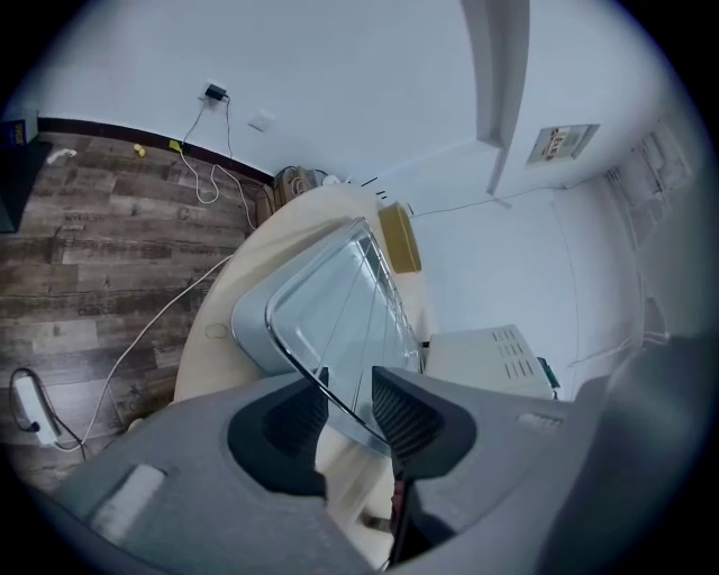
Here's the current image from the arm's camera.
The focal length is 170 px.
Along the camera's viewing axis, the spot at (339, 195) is 225 mm out.
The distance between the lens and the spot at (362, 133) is 738 mm.
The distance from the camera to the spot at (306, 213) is 158 mm.
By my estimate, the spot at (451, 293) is 1511 mm from the camera.
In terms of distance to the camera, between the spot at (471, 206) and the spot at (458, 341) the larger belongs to the spot at (471, 206).
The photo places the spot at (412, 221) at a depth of 1614 mm.
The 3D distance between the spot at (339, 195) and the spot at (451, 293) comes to 1615 mm.
